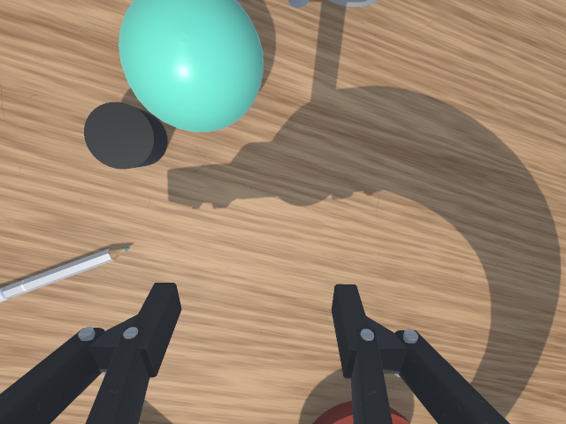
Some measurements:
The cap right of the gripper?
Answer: No
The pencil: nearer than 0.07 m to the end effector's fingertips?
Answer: No
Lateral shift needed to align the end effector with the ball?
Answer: 0.024 m left
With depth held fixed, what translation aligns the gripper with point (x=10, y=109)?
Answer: 0.143 m left, 0.063 m up
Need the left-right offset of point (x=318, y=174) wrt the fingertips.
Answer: 0.036 m right
